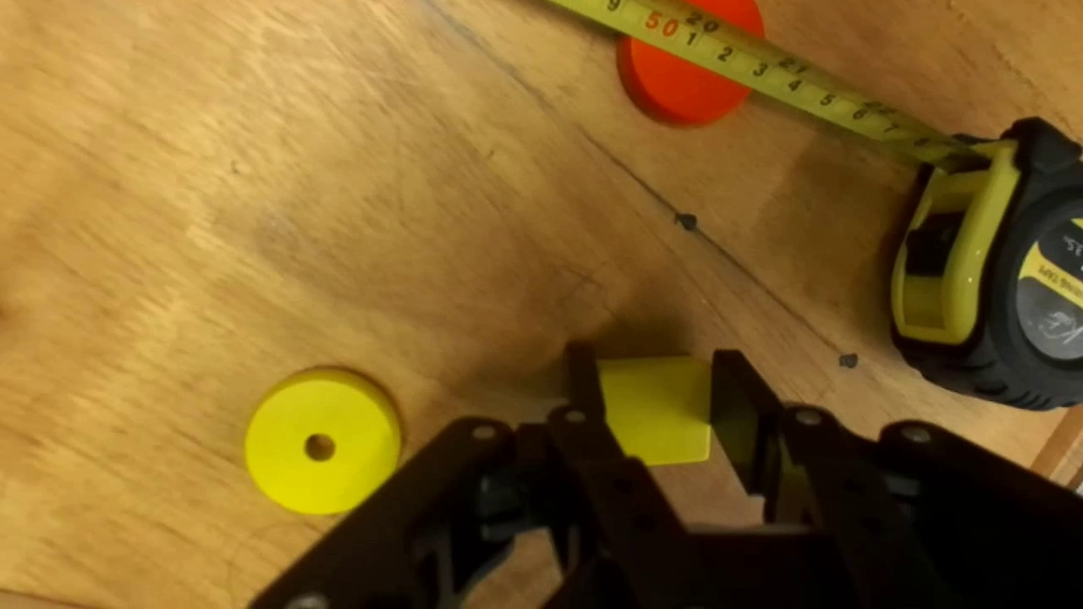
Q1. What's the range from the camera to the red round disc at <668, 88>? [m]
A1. Close to 0.15 metres.

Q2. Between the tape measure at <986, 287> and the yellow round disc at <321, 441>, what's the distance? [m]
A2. It comes to 0.17 metres.

